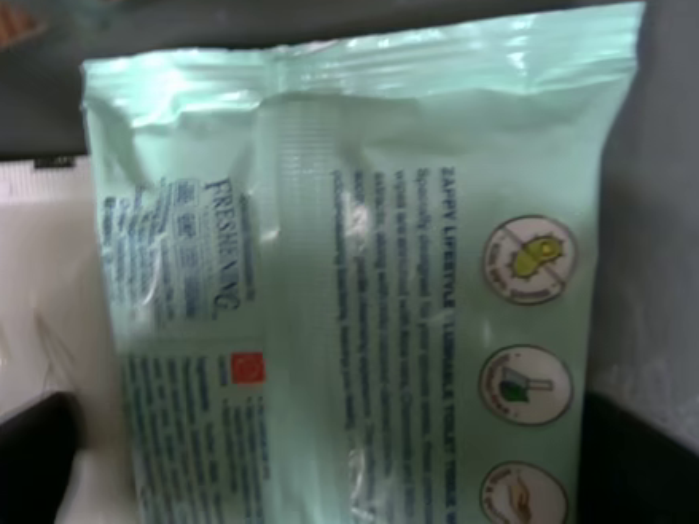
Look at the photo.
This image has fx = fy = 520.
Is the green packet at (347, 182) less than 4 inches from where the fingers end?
yep
